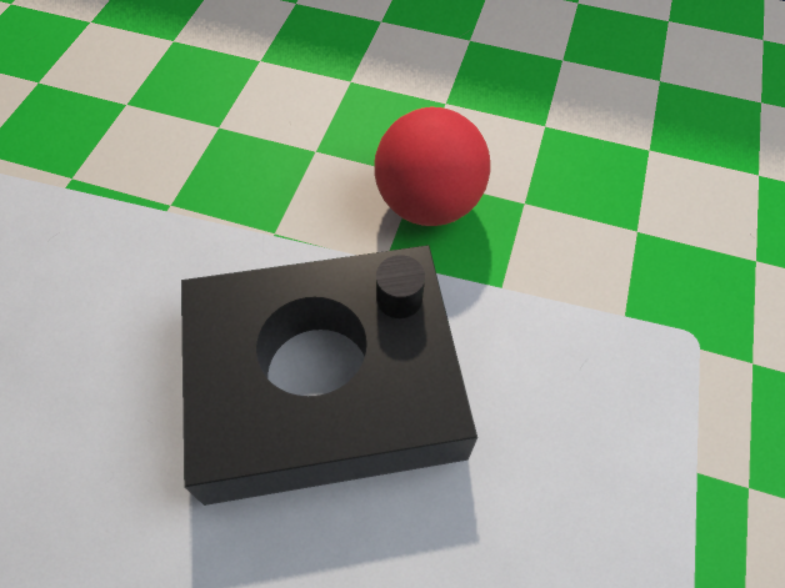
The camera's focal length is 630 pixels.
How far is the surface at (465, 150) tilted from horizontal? 36°.
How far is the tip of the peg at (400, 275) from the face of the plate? 1.8 centimeters.
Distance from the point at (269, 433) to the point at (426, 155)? 13.8 centimeters.
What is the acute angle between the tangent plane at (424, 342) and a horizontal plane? 0°.
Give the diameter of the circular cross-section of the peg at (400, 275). 2.0 centimeters.
